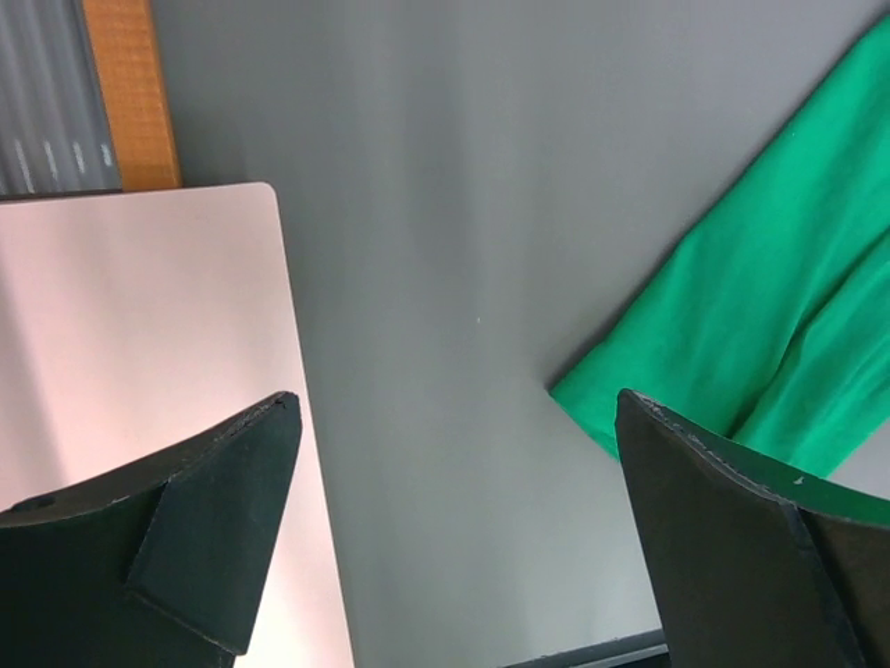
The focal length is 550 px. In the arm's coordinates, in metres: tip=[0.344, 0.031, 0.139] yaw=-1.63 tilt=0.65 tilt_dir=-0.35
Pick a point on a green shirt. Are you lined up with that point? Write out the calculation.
Green shirt: at (751, 336)
Going straight down, the gripper lands at: (404, 311)
Error right in the picture ≈ 0.196 m
Error up in the picture ≈ -0.024 m
Picture right, in the arm's axes = (cos(yaw), sin(yaw)) = (cos(-1.63), sin(-1.63)) = (-0.059, -0.998)
Picture up, in the arm's axes = (-sin(yaw), cos(yaw)) = (0.998, -0.059)
Move = error right * picture right + error up * picture up = 0.196 * (-0.059, -0.998) + (-0.024) * (0.998, -0.059) = (-0.036, -0.194) m
Target = tip + move = (0.344, 0.031) + (-0.036, -0.194) = (0.308, -0.163) m
Distance to move = sqrt((-0.036)^2 + (-0.194)^2) = 0.197 m
Lined up (within 0.02 m)? 0.197 >= 0.02, so no
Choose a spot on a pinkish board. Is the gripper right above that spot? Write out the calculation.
Pinkish board: at (127, 391)
Going straight down, the gripper lands at: (404, 311)
Error right in the picture ≈ -0.121 m
Error up in the picture ≈ -0.022 m
Picture right, in the arm's axes = (cos(yaw), sin(yaw)) = (cos(-1.63), sin(-1.63)) = (-0.059, -0.998)
Picture up, in the arm's axes = (-sin(yaw), cos(yaw)) = (0.998, -0.059)
Move = error right * picture right + error up * picture up = -0.121 * (-0.059, -0.998) + (-0.022) * (0.998, -0.059) = (-0.015, 0.122) m
Target = tip + move = (0.344, 0.031) + (-0.015, 0.122) = (0.329, 0.153) m
Distance to move = sqrt((-0.015)^2 + 0.122^2) = 0.123 m
Lined up (within 0.02 m)? 0.123 >= 0.02, so no
